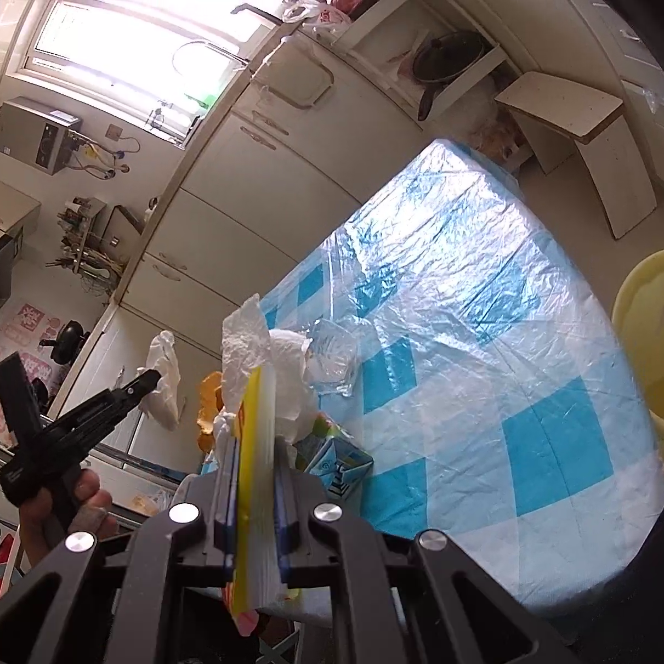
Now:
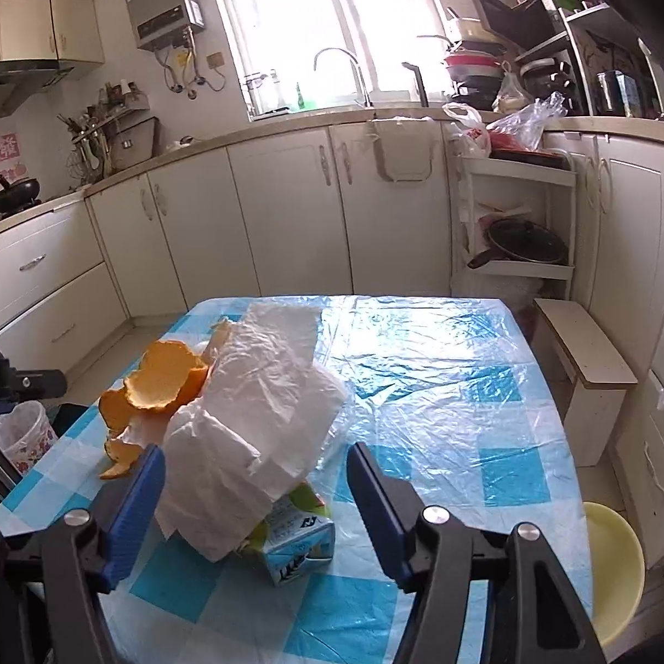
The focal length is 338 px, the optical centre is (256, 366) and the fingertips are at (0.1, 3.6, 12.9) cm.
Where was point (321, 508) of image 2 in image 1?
[330, 429]
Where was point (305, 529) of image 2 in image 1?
[323, 451]
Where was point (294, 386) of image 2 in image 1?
[265, 360]
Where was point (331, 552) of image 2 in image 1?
[367, 457]
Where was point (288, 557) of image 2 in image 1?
[331, 476]
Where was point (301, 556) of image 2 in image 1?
[337, 471]
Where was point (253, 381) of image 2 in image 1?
[240, 375]
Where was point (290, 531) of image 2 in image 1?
[317, 457]
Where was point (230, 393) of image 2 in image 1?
[234, 391]
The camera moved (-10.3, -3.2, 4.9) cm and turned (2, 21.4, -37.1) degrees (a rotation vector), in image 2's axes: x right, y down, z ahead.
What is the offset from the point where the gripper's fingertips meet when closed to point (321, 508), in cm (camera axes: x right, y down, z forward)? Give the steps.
Match in image 1: (330, 429)
Lens distortion: small
Corrected for the turn = (330, 429) rotated by (-2, -21.4, 37.1) degrees = (153, 434)
Shift in x = 153 − 321 = -168 px
Pixels from centre = 153 − 256 = -103 px
Depth = (focal length × move right − pixels from centre × move ahead) ÷ shift = (338 × (-10.3) − (-103) × 4.9) ÷ (-168) = (-3481.4 − (-504.7)) ÷ (-168) = -2976.7 ÷ (-168) = 17.7 cm
Right of the camera ≈ 3.7 cm
Down from the camera ≈ 8.0 cm
Offset = (right, down, depth) − fingertips = (3.7, 8.0, 17.7) − (0.1, 3.6, 12.9) = (3.6, 4.4, 4.8) cm
Between the fingers? no
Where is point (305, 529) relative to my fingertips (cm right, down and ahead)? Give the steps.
Match in image 1: (323, 451)
Lens distortion: large, but it has little effect on this depth
Corrected for the turn = (323, 451) rotated by (-2, -21.4, 37.1) degrees = (132, 449)
Shift in x = 132 − 305 = -173 px
Pixels from centre = 132 − 256 = -124 px
Depth = (focal length × move right − pixels from centre × move ahead) ÷ shift = (338 × (-10.3) − (-124) × 4.9) ÷ (-173) = (-3481.4 − (-607.6)) ÷ (-173) = -2873.8 ÷ (-173) = 16.6 cm
Right of the camera ≈ 2.6 cm
Down from the camera ≈ 8.8 cm
Offset = (right, down, depth) − fingertips = (2.6, 8.8, 16.6) − (0.1, 3.6, 12.9) = (2.5, 5.2, 3.7) cm
Between the fingers? no
